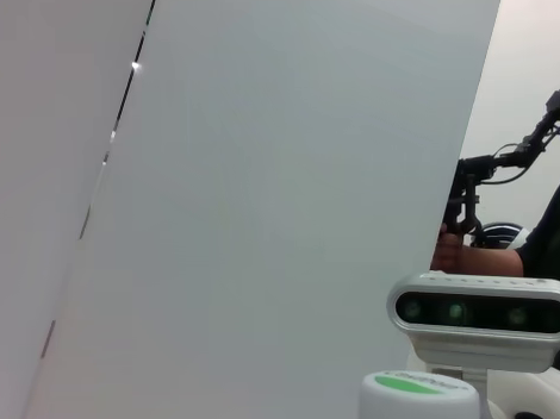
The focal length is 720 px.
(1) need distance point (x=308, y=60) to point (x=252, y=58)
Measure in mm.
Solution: 64mm
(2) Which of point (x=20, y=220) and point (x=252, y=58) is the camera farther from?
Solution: point (x=252, y=58)
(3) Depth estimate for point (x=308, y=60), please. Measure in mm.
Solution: 835mm
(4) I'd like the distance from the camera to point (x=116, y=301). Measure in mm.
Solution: 819mm
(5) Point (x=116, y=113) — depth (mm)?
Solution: 826mm
